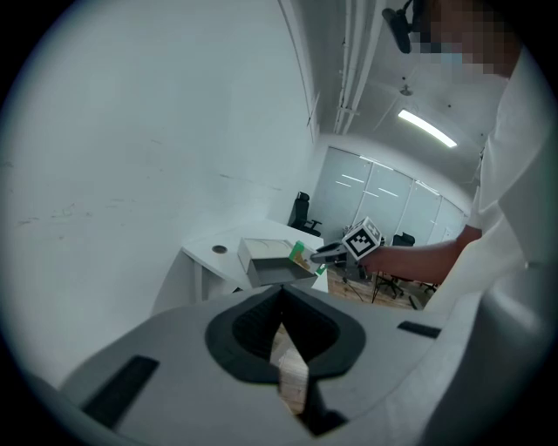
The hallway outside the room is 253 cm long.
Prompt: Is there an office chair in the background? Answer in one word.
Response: Yes

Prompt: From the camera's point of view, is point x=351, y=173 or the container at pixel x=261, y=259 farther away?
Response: point x=351, y=173

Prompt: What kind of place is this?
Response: It is an office-like room with white walls, desks and glass partitions.

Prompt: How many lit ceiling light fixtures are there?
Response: There is one lit ceiling light fixture.

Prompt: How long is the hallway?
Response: 253 cm

